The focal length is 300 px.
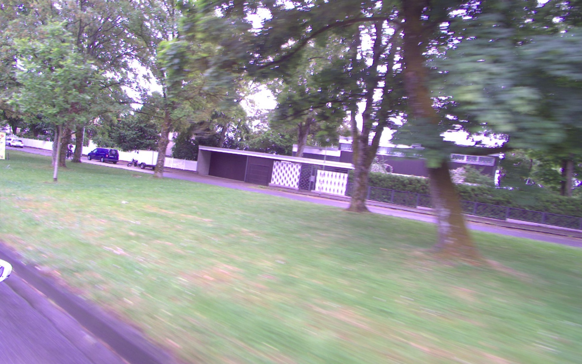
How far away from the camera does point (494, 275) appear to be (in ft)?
17.9

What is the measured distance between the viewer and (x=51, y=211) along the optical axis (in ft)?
23.0

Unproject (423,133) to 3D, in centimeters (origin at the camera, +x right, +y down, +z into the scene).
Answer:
(245, -102, 560)

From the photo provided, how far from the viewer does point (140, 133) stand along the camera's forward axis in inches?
1759

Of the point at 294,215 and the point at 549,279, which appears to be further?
the point at 294,215

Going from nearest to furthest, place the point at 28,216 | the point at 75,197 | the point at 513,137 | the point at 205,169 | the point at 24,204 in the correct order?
the point at 513,137
the point at 28,216
the point at 24,204
the point at 75,197
the point at 205,169

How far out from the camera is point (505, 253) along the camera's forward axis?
8.26m

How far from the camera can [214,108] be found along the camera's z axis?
270 inches

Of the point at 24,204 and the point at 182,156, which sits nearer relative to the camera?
the point at 24,204

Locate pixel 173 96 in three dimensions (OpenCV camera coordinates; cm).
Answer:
(-271, -207, 685)

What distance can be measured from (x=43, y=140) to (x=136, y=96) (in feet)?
154

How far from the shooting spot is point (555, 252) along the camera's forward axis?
29.7ft

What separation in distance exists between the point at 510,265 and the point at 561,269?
5.57ft

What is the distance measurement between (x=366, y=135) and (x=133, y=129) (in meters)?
39.6

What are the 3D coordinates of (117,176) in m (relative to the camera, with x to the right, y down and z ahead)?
(-11.61, -0.91, 19.83)

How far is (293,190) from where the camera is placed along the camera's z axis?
29707 mm

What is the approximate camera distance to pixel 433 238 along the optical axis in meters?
9.31

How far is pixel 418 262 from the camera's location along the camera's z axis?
5.73 metres

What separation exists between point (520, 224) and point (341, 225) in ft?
60.7

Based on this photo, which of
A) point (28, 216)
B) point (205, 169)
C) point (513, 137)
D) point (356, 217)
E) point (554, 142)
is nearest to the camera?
point (554, 142)

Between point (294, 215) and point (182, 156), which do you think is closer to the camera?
point (294, 215)

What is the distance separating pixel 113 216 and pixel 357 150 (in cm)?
1057

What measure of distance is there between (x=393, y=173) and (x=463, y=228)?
2670cm
